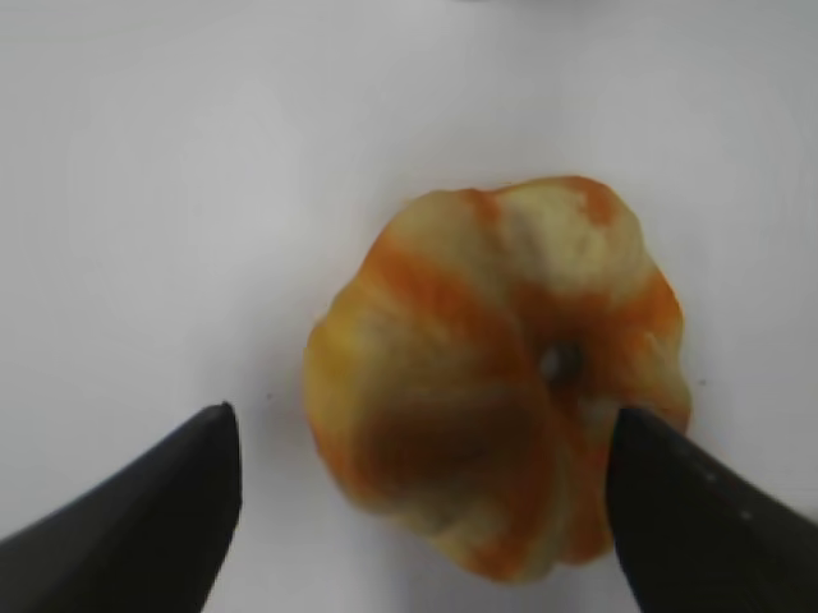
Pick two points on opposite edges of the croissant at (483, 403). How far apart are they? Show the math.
Physical size ≈ 9.3 cm
Edges: (406, 526), (615, 194)
Apparent size = √((615 - 406)² + (526 - 194)²) = 392 px
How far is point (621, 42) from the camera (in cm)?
16.6
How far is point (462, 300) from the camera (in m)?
0.14
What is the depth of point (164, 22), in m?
0.16
